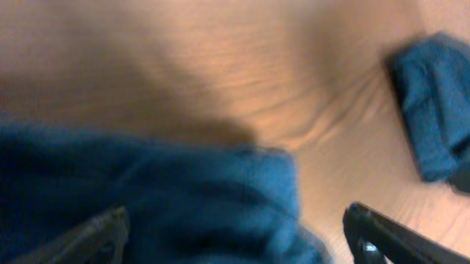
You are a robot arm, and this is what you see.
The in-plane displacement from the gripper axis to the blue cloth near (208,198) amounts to 1.6 centimetres left and 2.5 centimetres down.
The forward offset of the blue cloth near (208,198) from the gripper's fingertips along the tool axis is 3.9 centimetres.
